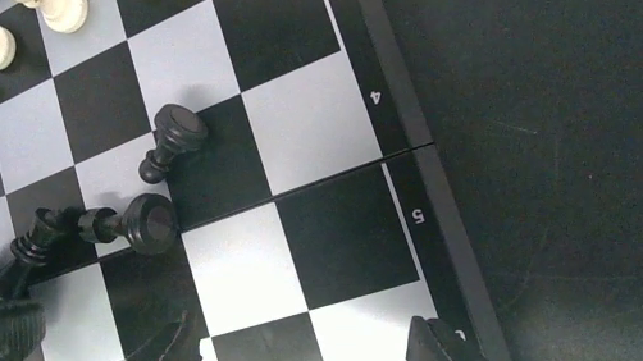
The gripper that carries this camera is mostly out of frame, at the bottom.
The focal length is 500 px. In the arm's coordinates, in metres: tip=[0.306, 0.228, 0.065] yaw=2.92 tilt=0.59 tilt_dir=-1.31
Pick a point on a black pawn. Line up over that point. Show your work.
Black pawn: at (182, 132)
Going straight down, the gripper lands at: (348, 306)
Error right in the picture ≈ -0.042 m
Error up in the picture ≈ 0.047 m
Picture right, in the arm's axes = (cos(yaw), sin(yaw)) = (cos(2.92), sin(2.92)) = (-0.976, 0.220)
Picture up, in the arm's axes = (-sin(yaw), cos(yaw)) = (-0.220, -0.976)
Move = error right × picture right + error up × picture up = -0.042 × (-0.976, 0.220) + 0.047 × (-0.220, -0.976) = (0.031, -0.055) m
Goal = tip + move = (0.306, 0.228) + (0.031, -0.055) = (0.337, 0.173) m
Length of the move = √(0.031² + (-0.055)²) = 0.063 m
Already lined up (within 0.02 m)? 0.063 ≥ 0.02, so no
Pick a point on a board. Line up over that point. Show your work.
Board: at (308, 257)
Going straight down, the gripper lands at: (348, 306)
Error right in the picture ≈ -0.011 m
Error up in the picture ≈ 0.013 m
Picture right, in the arm's axes = (cos(yaw), sin(yaw)) = (cos(2.92), sin(2.92)) = (-0.976, 0.220)
Picture up, in the arm's axes = (-sin(yaw), cos(yaw)) = (-0.220, -0.976)
Move = error right × picture right + error up × picture up = -0.011 × (-0.976, 0.220) + 0.013 × (-0.220, -0.976) = (0.008, -0.015) m
Goal = tip + move = (0.306, 0.228) + (0.008, -0.015) = (0.314, 0.213) m
Length of the move = √(0.008² + (-0.015)²) = 0.017 m
Already lined up (within 0.02 m)? 0.017 < 0.02, so yes
